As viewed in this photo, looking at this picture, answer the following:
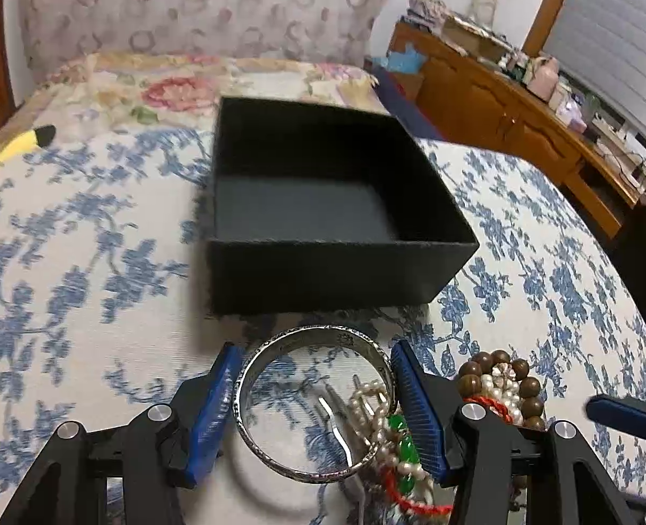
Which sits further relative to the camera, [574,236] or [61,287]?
[574,236]

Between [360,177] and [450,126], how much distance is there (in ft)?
5.313

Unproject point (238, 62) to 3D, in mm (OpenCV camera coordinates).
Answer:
(-328, -782, 1087)

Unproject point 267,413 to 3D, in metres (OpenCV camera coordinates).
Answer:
(-0.025, 0.067, 0.135)

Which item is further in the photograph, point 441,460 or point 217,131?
point 217,131

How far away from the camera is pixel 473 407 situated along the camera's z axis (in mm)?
76

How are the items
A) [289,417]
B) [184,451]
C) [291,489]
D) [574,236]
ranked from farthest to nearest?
1. [574,236]
2. [289,417]
3. [291,489]
4. [184,451]

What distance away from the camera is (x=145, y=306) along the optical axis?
0.492 ft

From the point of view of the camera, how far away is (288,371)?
5.90 inches

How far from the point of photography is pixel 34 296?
0.131m

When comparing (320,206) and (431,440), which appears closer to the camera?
(431,440)

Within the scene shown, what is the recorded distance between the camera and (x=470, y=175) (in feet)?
1.047

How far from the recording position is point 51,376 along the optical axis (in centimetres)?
11.1

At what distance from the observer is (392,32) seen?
5.992ft

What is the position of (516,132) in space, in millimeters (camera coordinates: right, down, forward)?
(876, -587, 1220)

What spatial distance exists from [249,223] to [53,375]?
145mm

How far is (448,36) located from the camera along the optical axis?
1.449m

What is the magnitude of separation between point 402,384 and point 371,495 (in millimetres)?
67

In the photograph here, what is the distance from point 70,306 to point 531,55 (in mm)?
2206

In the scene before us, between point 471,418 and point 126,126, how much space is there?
2.969 feet

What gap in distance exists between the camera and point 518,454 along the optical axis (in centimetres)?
6.2

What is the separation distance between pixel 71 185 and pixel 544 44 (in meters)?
2.213

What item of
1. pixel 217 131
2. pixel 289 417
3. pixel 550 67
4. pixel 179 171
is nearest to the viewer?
pixel 289 417
